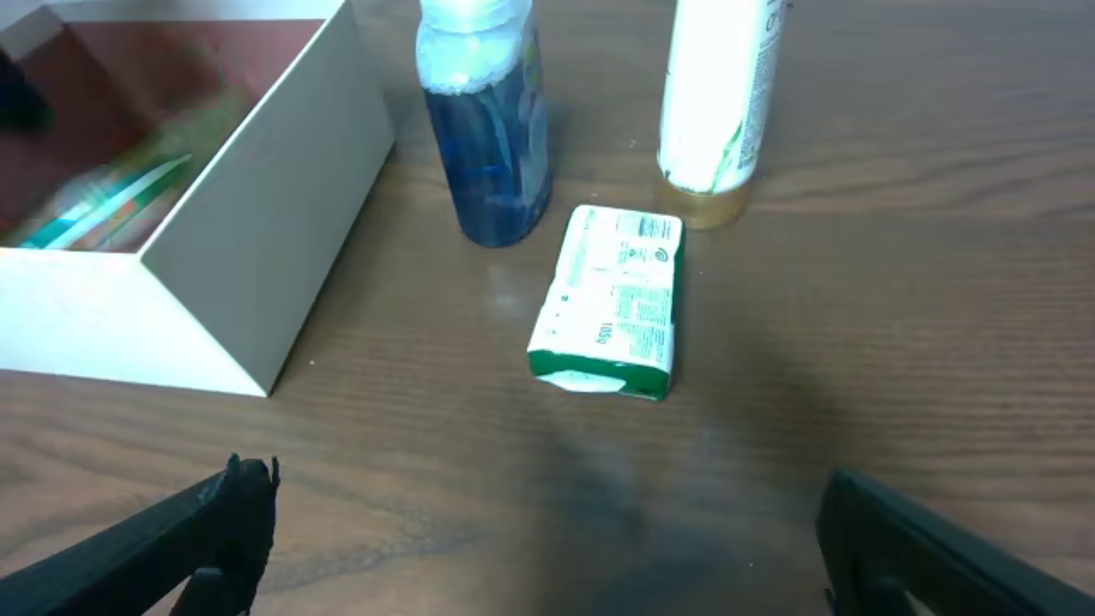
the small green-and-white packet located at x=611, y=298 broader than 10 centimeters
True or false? False
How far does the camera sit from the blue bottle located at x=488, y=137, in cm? Roughly 23.9 centimeters
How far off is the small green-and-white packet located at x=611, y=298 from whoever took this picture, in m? Roughly 0.229 meters
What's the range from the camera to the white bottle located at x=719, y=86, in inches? Roughly 9.0 inches
